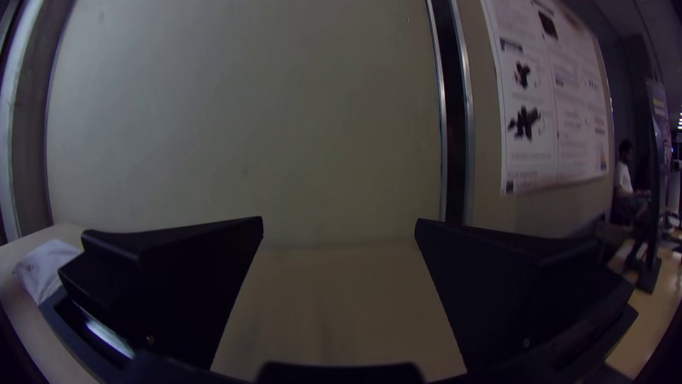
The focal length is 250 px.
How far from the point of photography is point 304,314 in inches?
11.69

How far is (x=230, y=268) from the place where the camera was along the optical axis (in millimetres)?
76

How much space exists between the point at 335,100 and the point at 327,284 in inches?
15.80

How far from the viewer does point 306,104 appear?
561mm

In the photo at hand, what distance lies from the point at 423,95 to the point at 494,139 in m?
0.261

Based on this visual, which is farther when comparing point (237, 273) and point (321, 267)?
point (321, 267)

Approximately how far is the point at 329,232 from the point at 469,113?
486 millimetres

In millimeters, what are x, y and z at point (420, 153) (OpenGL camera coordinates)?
(206, 23, -598)

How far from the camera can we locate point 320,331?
26.0 centimetres

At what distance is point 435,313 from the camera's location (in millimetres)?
280

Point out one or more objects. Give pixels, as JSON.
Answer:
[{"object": "shirt", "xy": [46, 266]}]

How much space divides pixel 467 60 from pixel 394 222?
1.621 feet

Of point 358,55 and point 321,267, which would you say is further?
point 358,55

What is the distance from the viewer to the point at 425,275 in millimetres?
396

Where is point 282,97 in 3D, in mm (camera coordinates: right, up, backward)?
(-136, 154, -554)

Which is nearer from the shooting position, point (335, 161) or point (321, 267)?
point (321, 267)

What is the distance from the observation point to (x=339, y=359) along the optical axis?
0.207m

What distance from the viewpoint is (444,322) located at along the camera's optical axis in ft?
0.837
